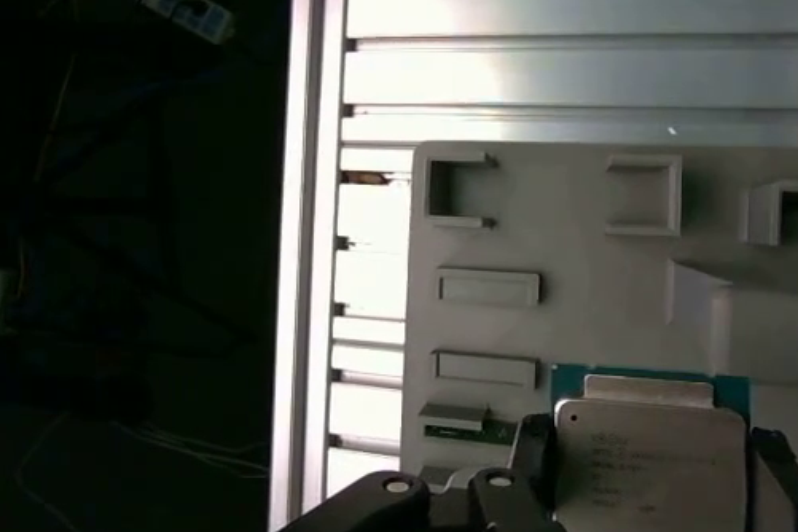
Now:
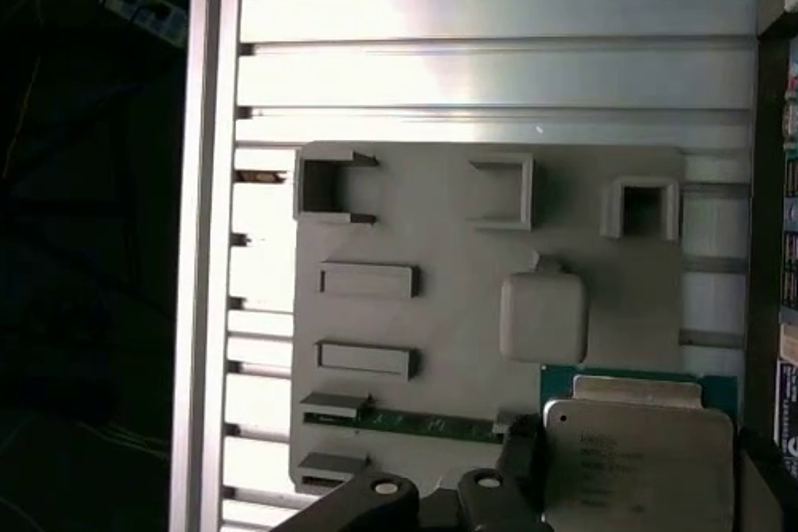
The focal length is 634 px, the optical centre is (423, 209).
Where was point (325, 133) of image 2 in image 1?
[437, 132]
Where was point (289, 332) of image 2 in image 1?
[399, 339]
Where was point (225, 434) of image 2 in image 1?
[328, 444]
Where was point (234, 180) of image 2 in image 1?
[340, 181]
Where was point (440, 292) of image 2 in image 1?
[566, 300]
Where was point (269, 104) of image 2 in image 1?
[377, 102]
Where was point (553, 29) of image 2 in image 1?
[686, 25]
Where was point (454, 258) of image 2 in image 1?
[580, 265]
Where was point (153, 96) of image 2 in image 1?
[190, 93]
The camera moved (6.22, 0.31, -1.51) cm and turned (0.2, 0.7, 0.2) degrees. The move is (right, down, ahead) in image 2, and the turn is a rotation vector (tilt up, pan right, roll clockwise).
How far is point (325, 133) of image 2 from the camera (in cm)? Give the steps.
Match in image 1: (437, 132)
Lens distortion: small
With the camera's turn undone = (437, 132) rotated by (-0.2, -0.7, -0.2) degrees = (429, 134)
Shift in x = 429 − 325 = 104 px
Pixels from centre = 429 − 423 = 6 px
Depth = (focal length × move right − pixels from centre × move ahead) / shift = (634 × 6.22 − 6 × (-1.51)) / 104 = (3943.48 − (-9.06)) / 104 = 3952.54 / 104 = 38.0 cm
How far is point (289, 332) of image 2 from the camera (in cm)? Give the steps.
Match in image 1: (399, 339)
Lens distortion: small
With the camera's turn undone = (399, 339) rotated by (-0.2, -0.7, -0.2) degrees = (392, 341)
Shift in x = 392 − 289 = 103 px
Pixels from centre = 392 − 423 = -31 px
Depth = (focal length × move right − pixels from centre × move ahead) / shift = (634 × 6.22 − (-31) × (-1.51)) / 103 = (3943.48 − 46.81) / 103 = 3896.67 / 103 = 37.8 cm
